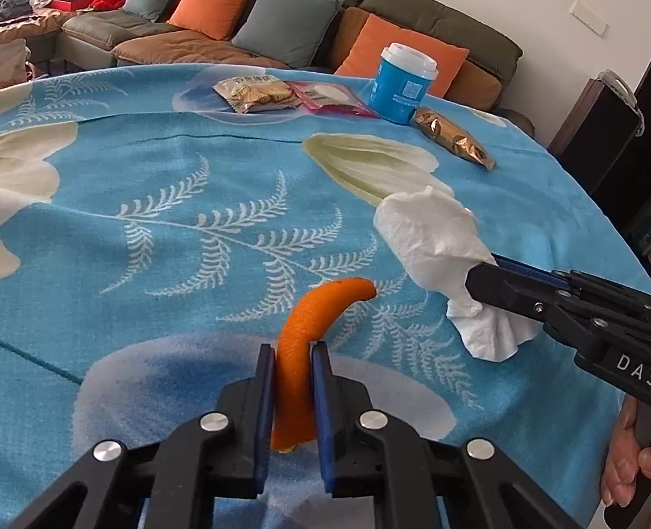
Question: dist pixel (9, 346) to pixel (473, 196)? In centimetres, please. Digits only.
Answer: 33.6

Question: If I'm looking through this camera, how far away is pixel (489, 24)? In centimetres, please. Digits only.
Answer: 117.0

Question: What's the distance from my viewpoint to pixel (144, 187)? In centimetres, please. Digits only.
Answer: 16.8

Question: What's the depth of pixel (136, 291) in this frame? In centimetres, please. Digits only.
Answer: 12.9

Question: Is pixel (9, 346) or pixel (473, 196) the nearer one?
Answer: pixel (9, 346)

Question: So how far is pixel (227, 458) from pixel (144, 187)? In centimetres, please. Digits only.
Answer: 15.2

